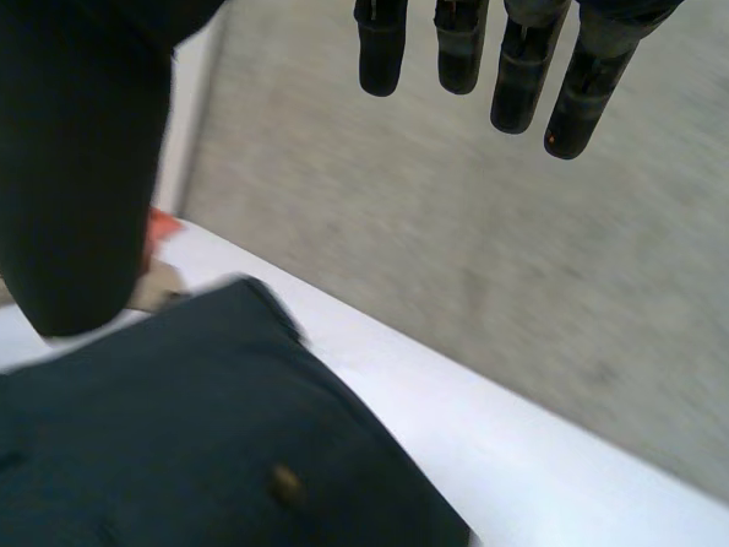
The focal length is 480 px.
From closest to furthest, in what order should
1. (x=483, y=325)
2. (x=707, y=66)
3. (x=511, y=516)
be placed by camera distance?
(x=511, y=516) → (x=707, y=66) → (x=483, y=325)

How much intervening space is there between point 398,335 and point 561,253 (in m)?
0.244

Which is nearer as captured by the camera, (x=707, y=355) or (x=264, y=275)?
(x=707, y=355)

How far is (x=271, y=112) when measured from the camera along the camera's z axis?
0.810 metres

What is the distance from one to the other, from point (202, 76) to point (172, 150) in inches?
5.66

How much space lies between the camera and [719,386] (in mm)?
504

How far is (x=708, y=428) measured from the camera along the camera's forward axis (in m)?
0.511

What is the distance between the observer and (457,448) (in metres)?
0.439

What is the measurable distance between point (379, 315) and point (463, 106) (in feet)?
1.036

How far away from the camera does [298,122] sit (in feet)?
2.560

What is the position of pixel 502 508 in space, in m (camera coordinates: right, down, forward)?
(0.108, 0.183, 0.377)

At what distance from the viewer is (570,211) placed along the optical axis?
1.875 ft

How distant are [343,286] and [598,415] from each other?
1.268 ft

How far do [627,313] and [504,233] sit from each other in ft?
0.554

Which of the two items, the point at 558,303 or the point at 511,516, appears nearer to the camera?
the point at 511,516

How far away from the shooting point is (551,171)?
580 mm

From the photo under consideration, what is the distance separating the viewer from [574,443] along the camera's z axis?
52.9 centimetres

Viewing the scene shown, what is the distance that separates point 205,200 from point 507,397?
64.0cm

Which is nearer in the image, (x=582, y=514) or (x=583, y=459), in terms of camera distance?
(x=582, y=514)

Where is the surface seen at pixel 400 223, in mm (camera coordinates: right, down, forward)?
(51, -71, 693)

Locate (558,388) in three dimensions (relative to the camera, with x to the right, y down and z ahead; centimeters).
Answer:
(23.6, 14.0, 59.1)

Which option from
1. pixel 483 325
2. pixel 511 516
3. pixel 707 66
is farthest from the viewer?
pixel 483 325

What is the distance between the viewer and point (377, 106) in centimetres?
70.0
